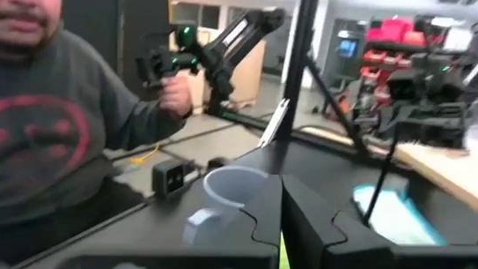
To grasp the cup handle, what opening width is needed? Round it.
About 4 cm.

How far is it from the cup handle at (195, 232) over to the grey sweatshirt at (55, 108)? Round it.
They're about 58 cm apart.

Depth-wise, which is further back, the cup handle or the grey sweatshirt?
That's the grey sweatshirt.

